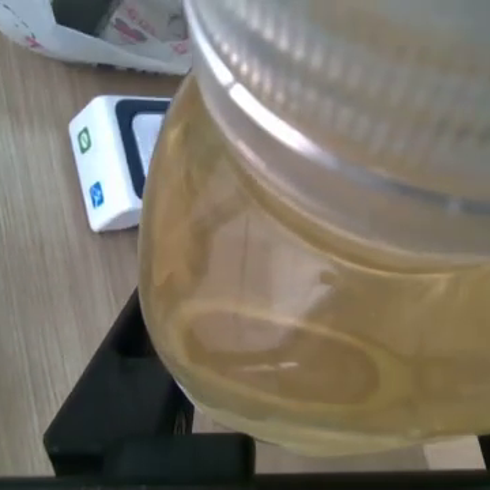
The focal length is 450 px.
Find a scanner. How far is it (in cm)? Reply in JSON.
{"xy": [123, 162], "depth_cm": 31.4}
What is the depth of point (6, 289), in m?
0.293
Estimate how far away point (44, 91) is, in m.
0.345
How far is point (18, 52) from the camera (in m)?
0.338
